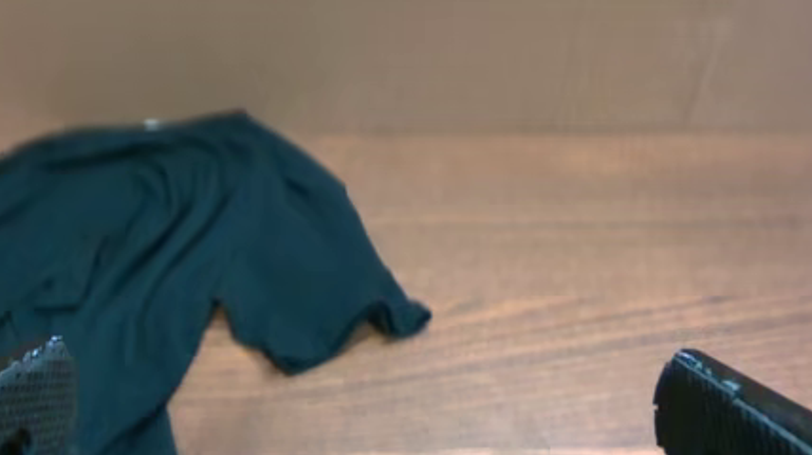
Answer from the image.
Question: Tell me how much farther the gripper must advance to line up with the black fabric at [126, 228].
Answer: around 13.3 inches

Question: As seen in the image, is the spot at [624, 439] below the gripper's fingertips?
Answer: yes

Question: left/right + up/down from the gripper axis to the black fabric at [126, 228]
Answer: 7.6 inches left; 7.6 inches down

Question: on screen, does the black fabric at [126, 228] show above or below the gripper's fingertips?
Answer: above

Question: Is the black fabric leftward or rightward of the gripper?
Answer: left

